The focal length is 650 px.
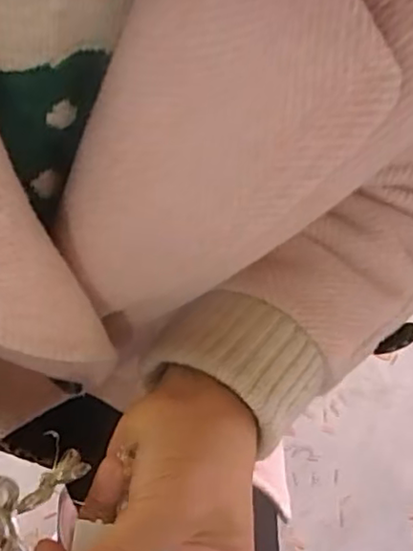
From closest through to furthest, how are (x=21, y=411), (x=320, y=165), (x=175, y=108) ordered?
(x=175, y=108)
(x=320, y=165)
(x=21, y=411)

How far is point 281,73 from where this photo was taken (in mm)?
228

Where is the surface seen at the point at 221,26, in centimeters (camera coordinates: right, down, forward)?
(0.3, -7.0, 20.6)

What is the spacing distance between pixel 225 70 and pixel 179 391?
0.452 ft

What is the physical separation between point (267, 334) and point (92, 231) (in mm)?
95

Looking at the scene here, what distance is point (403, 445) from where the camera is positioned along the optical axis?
1098 mm

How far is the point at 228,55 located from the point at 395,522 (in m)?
0.977

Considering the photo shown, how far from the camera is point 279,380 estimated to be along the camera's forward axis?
0.295 meters

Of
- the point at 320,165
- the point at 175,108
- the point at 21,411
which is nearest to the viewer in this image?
the point at 175,108

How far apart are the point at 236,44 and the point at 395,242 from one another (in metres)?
0.162

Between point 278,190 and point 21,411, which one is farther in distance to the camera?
point 21,411

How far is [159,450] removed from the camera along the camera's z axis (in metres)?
0.260

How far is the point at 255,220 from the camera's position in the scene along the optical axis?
263 mm

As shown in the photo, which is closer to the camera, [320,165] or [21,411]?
[320,165]

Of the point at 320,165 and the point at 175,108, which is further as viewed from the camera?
the point at 320,165

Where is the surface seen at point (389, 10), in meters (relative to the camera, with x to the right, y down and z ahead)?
(0.055, -0.081, 0.233)

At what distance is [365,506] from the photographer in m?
1.037

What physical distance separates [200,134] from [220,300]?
103 mm

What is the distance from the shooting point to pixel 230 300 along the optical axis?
31.6cm

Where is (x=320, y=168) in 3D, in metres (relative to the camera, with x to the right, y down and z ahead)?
(0.039, -0.036, 0.252)

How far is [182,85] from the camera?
0.219 m

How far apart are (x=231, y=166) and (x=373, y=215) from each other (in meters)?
0.118

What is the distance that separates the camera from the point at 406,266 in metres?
0.346
